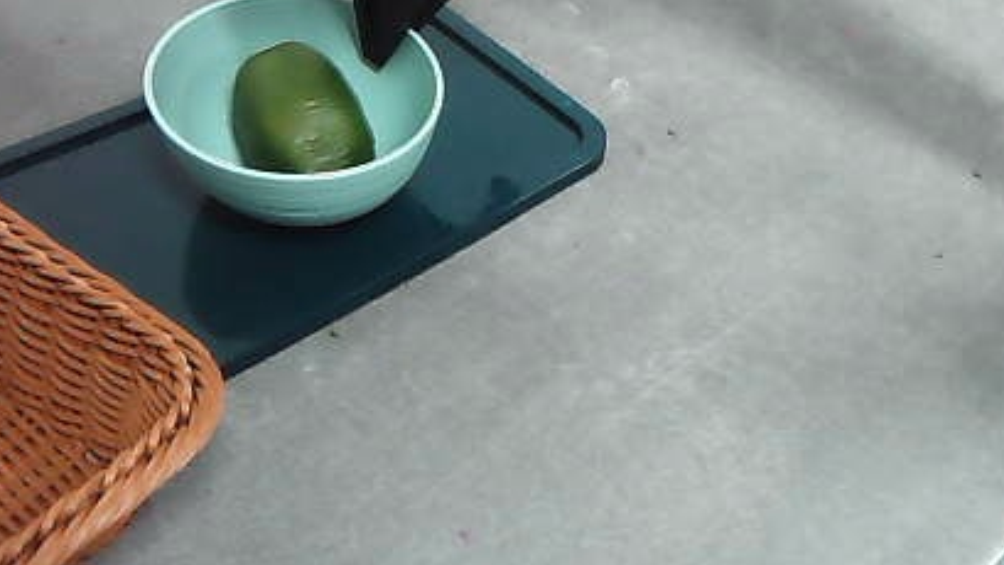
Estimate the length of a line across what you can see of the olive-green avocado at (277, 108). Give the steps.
Actual span ≈ 5.6 cm
Endpoints: (231, 108), (359, 108)
Apparent span = 359 - 231 = 128 px
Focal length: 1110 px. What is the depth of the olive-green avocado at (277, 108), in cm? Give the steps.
Depth = focal length · actual span / apparent span = 1110 · 5.6 / 128 = 48.6 cm
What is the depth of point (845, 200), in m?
0.56
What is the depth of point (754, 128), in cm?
59.4
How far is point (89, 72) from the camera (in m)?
0.56
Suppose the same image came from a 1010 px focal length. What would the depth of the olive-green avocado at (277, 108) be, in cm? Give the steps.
Depth = focal length · actual span / apparent span = 1010 · 5.6 / 128 = 44.2 cm
